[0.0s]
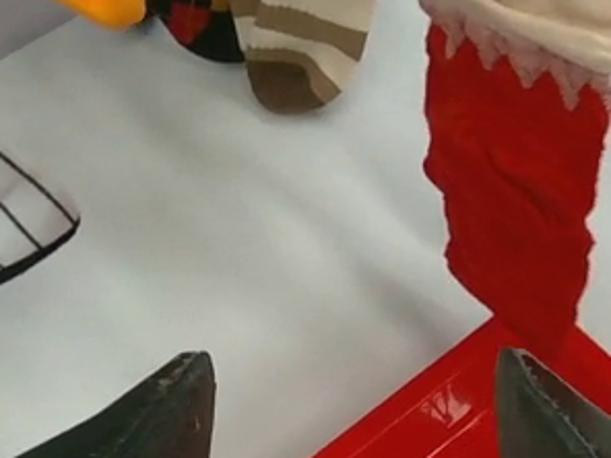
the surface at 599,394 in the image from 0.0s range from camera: 42 centimeters.
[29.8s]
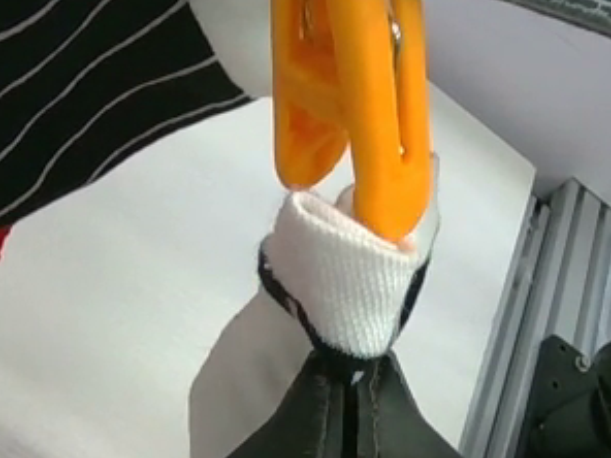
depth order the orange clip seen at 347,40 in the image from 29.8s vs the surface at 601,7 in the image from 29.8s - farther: The surface at 601,7 in the image from 29.8s.
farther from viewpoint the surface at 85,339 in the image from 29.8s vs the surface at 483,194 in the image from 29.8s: The surface at 483,194 in the image from 29.8s.
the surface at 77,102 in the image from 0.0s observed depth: 64 centimeters.
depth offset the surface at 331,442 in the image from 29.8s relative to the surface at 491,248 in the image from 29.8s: -59 centimeters.
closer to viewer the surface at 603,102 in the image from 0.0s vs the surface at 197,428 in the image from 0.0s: The surface at 197,428 in the image from 0.0s.
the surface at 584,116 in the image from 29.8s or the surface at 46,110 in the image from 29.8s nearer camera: The surface at 46,110 in the image from 29.8s.
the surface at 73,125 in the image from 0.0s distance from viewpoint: 63 centimeters.
